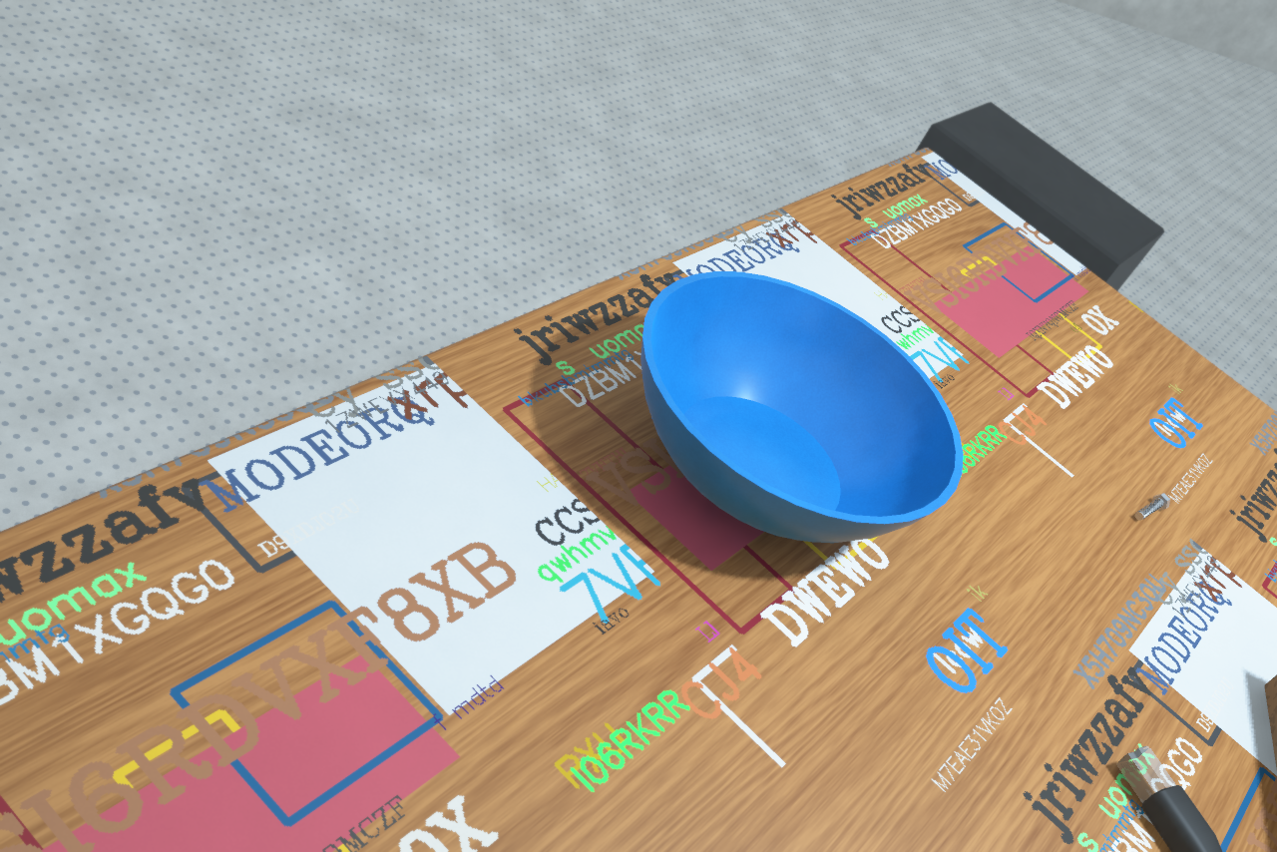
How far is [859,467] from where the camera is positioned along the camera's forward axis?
49.5 cm

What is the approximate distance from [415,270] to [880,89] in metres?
1.19

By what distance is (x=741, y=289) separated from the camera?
49.9 cm

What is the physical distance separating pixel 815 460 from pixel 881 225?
203 millimetres

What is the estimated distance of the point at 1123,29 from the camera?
126.52 inches

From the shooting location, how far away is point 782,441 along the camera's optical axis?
1.633 ft

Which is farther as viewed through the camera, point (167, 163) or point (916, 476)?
point (167, 163)

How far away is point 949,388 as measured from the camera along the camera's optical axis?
1.891ft

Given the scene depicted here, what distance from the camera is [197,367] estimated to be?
1.28m

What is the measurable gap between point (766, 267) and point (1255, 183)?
8.417ft

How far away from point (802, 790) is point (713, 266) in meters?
0.25

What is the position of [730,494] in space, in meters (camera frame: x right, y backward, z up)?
(0.029, -0.426, -0.022)

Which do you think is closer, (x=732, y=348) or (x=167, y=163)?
(x=732, y=348)

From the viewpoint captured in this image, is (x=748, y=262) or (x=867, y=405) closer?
(x=867, y=405)

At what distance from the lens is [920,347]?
1.939 ft

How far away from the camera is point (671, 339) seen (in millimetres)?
482

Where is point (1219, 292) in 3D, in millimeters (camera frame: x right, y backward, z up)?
(1004, -2328, 230)
